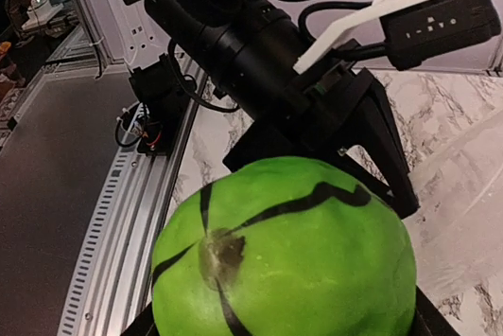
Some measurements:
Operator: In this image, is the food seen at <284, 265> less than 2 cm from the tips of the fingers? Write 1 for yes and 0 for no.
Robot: 0
